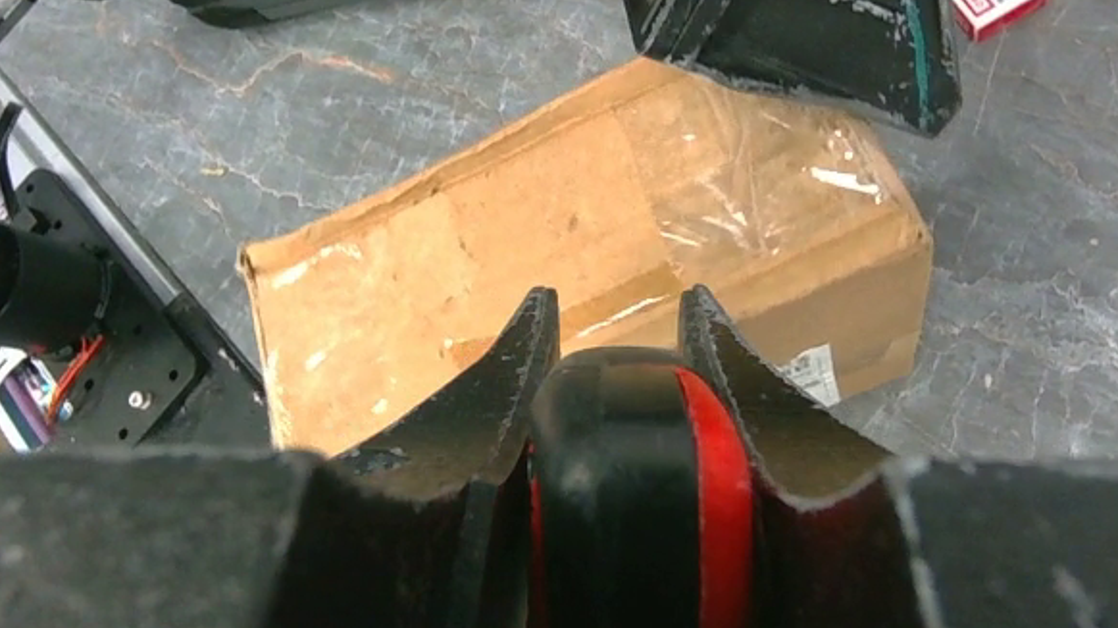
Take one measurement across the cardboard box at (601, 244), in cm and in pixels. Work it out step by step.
Real size ~ 17.3 cm
Edges: (246, 282), (916, 212)
Size in the image = sqrt((916 - 246)**2 + (282 - 212)**2) = 674 px
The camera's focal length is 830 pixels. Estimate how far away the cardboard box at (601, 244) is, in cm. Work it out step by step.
Depth = focal length * real size / size in the image = 830 * 17.3 / 674 = 21.3 cm
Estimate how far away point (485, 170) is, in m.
0.215
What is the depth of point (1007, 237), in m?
0.359
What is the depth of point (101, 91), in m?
0.538
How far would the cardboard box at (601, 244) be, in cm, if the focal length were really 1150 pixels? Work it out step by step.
Depth = focal length * real size / size in the image = 1150 * 17.3 / 674 = 29.5 cm
